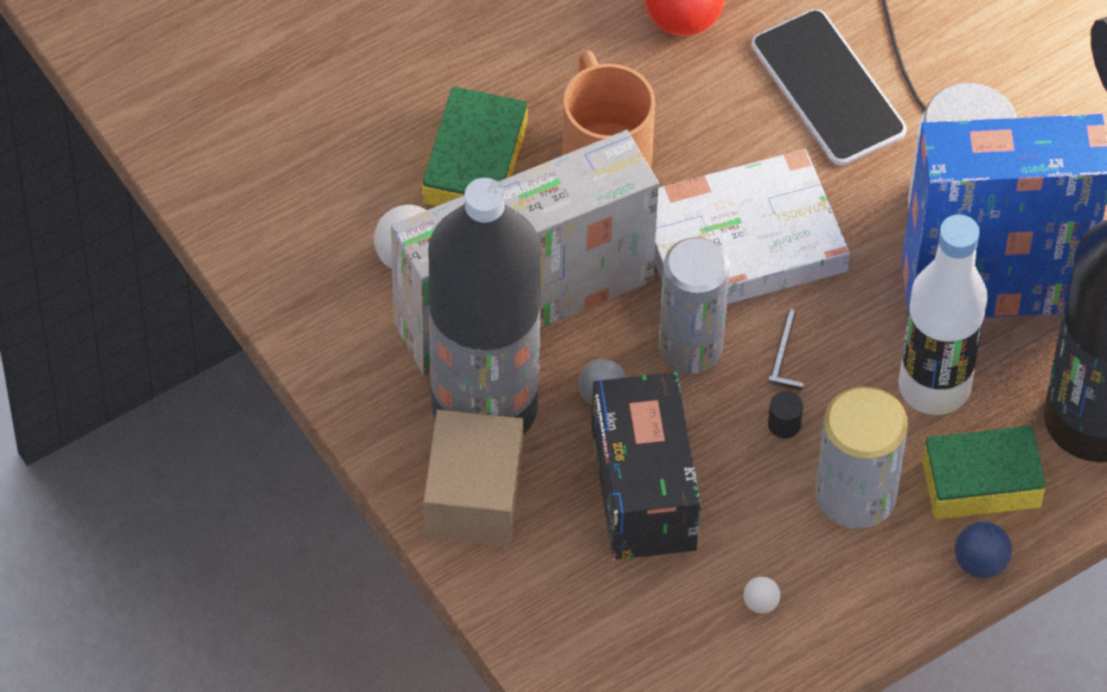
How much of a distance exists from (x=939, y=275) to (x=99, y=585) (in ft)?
4.577

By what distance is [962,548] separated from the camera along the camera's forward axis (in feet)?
11.978

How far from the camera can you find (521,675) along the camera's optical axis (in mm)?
3626

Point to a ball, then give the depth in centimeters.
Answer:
[982, 549], 364.2 centimeters

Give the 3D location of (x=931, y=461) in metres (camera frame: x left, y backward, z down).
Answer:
(-0.304, -3.691, 0.093)

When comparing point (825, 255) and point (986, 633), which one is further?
point (986, 633)

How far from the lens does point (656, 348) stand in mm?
3787

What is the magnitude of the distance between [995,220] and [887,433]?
207 mm

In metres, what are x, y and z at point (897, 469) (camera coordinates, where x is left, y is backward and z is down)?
(-0.273, -3.641, 0.098)

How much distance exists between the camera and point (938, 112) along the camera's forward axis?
3755 mm

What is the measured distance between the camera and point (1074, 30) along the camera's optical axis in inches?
155.94

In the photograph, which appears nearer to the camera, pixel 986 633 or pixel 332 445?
pixel 332 445

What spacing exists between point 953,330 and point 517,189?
0.368m

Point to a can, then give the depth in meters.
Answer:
(860, 458), 3.598 meters

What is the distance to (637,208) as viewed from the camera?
146.08 inches

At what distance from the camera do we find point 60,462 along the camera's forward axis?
4808mm

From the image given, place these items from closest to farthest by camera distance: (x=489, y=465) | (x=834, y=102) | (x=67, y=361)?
(x=489, y=465), (x=834, y=102), (x=67, y=361)

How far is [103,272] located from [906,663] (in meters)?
1.249

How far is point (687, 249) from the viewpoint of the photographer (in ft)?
12.069
